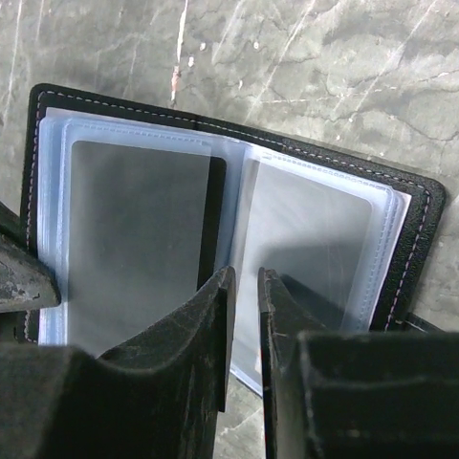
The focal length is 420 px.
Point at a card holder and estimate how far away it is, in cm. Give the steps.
Location: (290, 206)
Edge pixels: (22, 208), (412, 293)
Span in the image = √((412 − 22)² + (293 − 208)²) = 399 px
Physical span ≈ 13.7 cm
Depth = focal length × physical span ÷ span in the image = 420 × 13.7 ÷ 399 = 14.4 cm
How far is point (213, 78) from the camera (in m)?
0.167
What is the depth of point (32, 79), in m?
0.271
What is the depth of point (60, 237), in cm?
14.9
